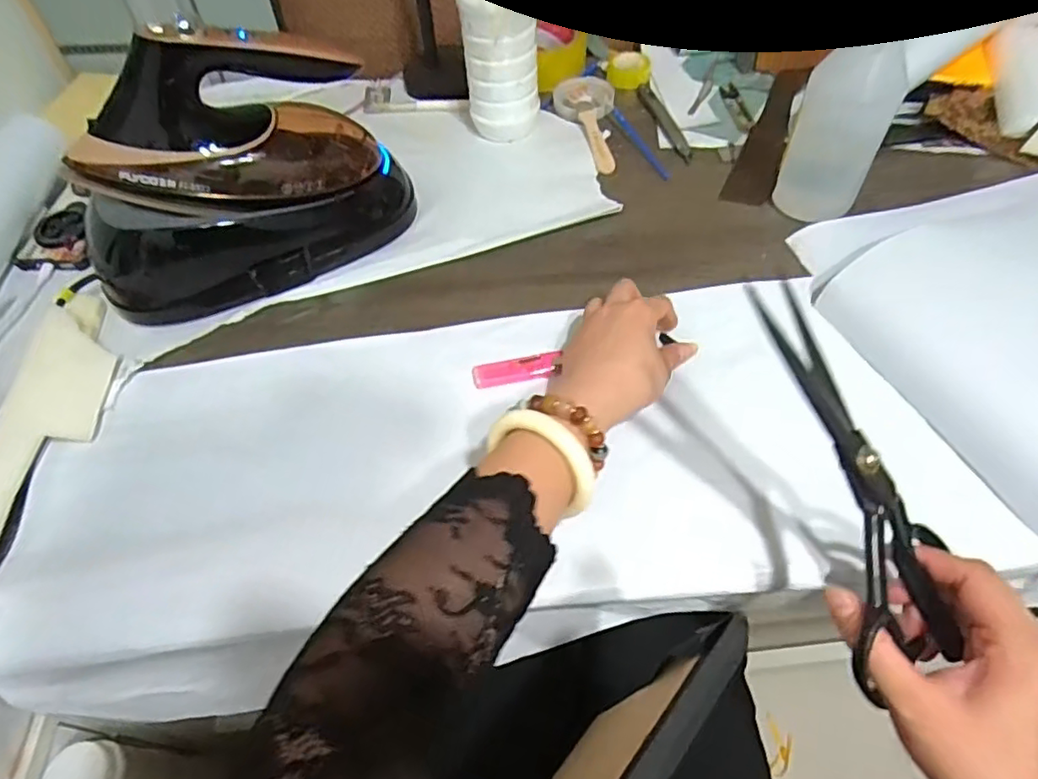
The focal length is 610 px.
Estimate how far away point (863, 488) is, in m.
0.310
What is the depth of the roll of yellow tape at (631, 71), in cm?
74.1
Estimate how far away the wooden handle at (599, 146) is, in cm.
66.7
